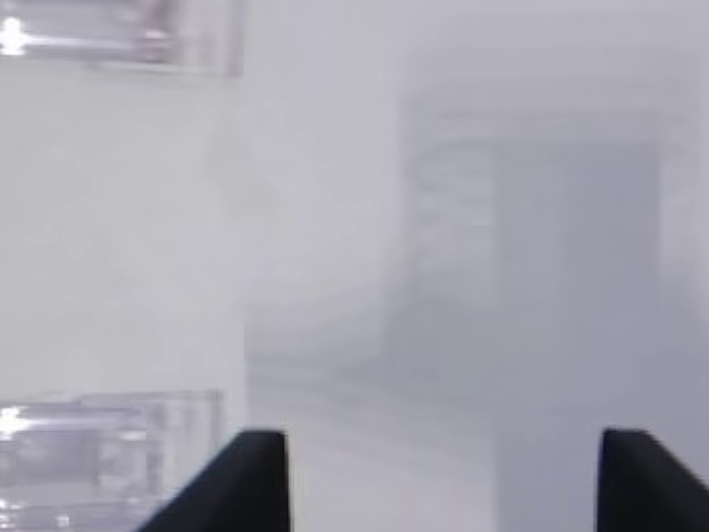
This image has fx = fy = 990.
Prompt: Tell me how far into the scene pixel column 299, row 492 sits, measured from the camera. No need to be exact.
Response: Estimated at 0.28 meters.

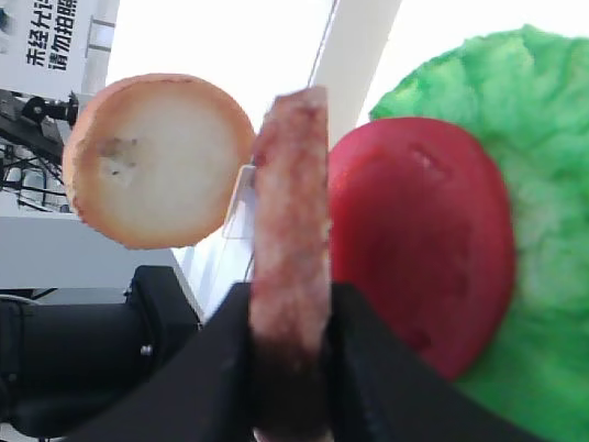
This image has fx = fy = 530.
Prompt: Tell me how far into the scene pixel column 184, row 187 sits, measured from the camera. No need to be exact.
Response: Estimated at 0.28 meters.

